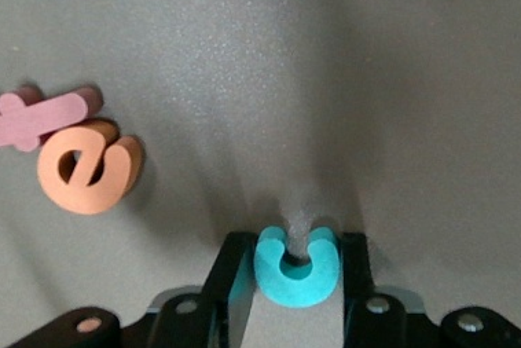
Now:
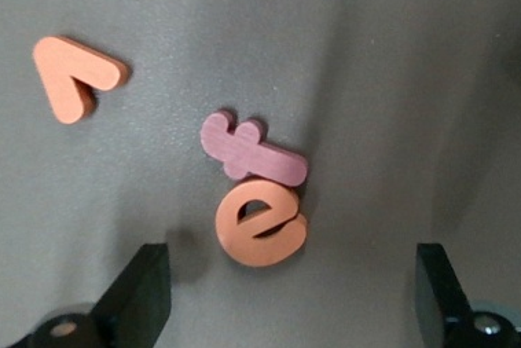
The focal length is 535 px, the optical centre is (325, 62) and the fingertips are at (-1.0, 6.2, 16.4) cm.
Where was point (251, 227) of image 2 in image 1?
[79, 178]
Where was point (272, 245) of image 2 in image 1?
[109, 180]
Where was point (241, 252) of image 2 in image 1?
[88, 205]
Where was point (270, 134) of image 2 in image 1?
[42, 89]
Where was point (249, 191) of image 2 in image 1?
[53, 150]
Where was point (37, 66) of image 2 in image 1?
out of view
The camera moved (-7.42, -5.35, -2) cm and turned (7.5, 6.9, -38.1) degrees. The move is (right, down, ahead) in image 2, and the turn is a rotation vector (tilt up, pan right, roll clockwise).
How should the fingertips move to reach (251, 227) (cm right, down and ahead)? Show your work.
Match in image 1: (79, 178)
Lens distortion: small
With the camera's turn undone = (79, 178) rotated by (-7.5, -6.9, 38.1) degrees = (-50, 42)
Parallax in x = -50 - 251 = -301 px
Pixels from centre = -50 - 325 = -375 px
Depth = (focal length × move right - pixels from centre × move ahead) / parallax = (535 × (-7.42) - (-375) × (-2)) / (-301) = (-3969.7 - 750) / (-301) = -4719.7 / (-301) = 15.7 cm
Right of the camera = (x - centre x) × depth / focal length = (251 - 325) × 15.7 / 535 = -2.2 cm
Down from the camera = (y - centre y) × depth / focal length = (227 - 62) × 15.7 / 535 = 4.8 cm
From the fingertips = (right, down, depth) - fingertips = (-2.2, 4.8, 15.7) - (-1.0, 6.2, 16.4) = (-1.2, -1.4, -0.7) cm
Between the fingers? maybe
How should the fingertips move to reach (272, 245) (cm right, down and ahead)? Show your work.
Match in image 1: (109, 180)
Lens distortion: small
With the camera's turn undone = (109, 180) rotated by (-7.5, -6.9, 38.1) degrees = (-24, 64)
Parallax in x = -24 - 272 = -296 px
Pixels from centre = -24 - 325 = -349 px
Depth = (focal length × move right - pixels from centre × move ahead) / parallax = (535 × (-7.42) - (-349) × (-2)) / (-296) = (-3969.7 - 698) / (-296) = -4667.7 / (-296) = 15.8 cm
Right of the camera = (x - centre x) × depth / focal length = (272 - 325) × 15.8 / 535 = -1.6 cm
Down from the camera = (y - centre y) × depth / focal length = (245 - 62) × 15.8 / 535 = 5.4 cm
From the fingertips = (right, down, depth) - fingertips = (-1.6, 5.4, 15.8) - (-1.0, 6.2, 16.4) = (-0.6, -0.8, -0.6) cm
Between the fingers? yes
